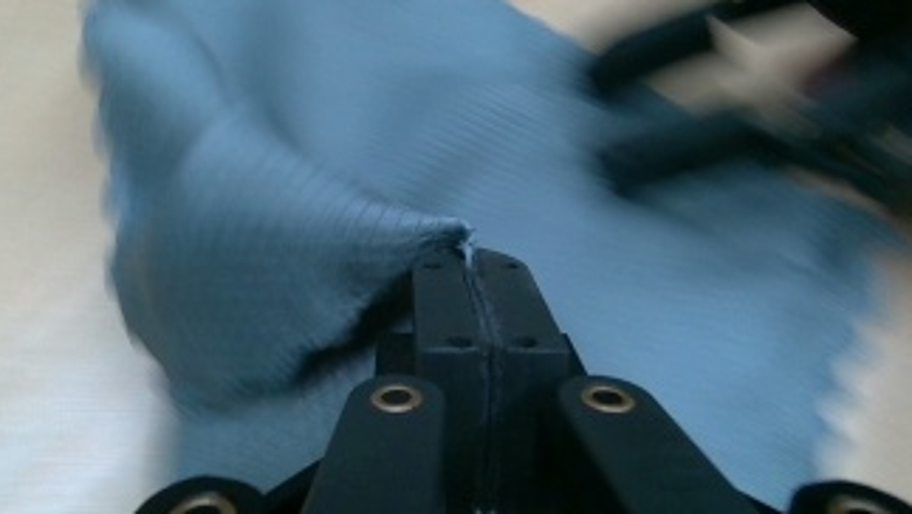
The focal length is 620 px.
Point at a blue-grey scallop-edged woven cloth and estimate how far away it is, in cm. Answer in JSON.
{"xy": [357, 125], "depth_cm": 17.9}
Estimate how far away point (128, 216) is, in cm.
15.7
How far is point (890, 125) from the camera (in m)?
0.13
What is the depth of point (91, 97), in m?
0.18
